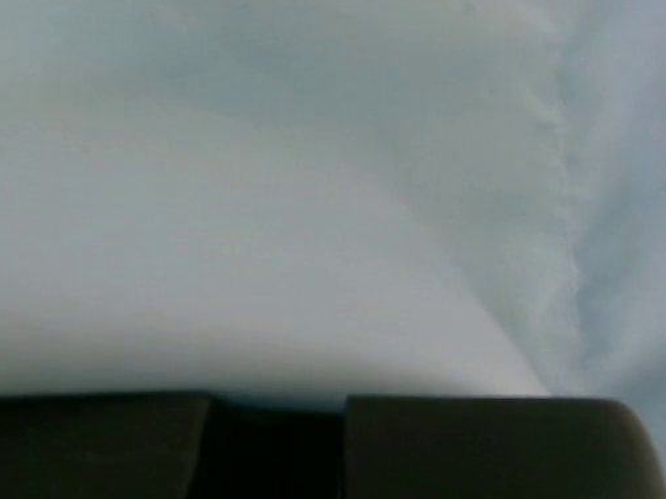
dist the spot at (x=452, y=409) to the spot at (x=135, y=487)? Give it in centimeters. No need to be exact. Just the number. 2
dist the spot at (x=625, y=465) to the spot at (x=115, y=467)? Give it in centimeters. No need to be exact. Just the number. 3
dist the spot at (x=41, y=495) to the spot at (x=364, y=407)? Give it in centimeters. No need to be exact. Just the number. 2
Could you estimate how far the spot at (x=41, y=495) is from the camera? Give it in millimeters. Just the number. 31
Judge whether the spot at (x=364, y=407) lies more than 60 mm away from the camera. No
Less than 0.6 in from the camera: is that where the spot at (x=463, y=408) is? No
